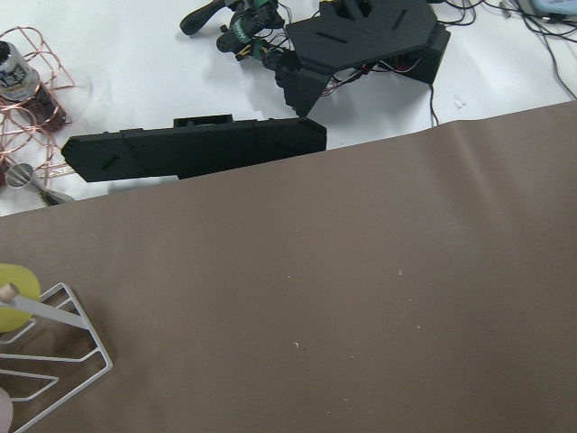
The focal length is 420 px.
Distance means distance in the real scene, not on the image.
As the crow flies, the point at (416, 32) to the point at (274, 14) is 23.7 centimeters.
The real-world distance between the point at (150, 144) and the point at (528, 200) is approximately 53.4 centimeters.
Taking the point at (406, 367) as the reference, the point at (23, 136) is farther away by 24.5 centimeters.
